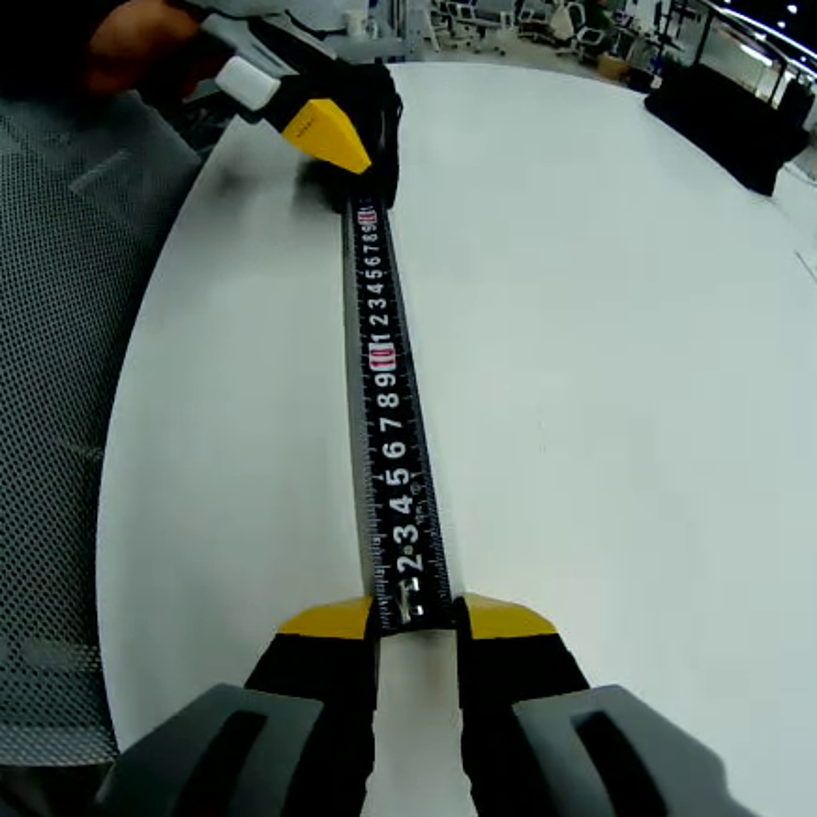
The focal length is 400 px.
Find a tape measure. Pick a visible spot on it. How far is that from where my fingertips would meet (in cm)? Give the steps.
Where the fingertips would meet: at (416, 593), depth: about 12.5 cm
Tape measure: at (400, 514), depth: about 12.8 cm
Ahead = object depth - fingertip depth = 12.8 - 12.5 = 0.3 cm
Right of the fingertips: about -0.5 cm
Down from the fingertips: about -2.8 cm
Total distance = sqrt(ahead^2 + right^2 + down^2) = sqrt(0.3^2 + (-0.5)^2 + (-2.8)^2) = 2.9 cm
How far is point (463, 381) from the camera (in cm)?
16.6
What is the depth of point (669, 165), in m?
0.284
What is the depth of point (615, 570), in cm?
12.9
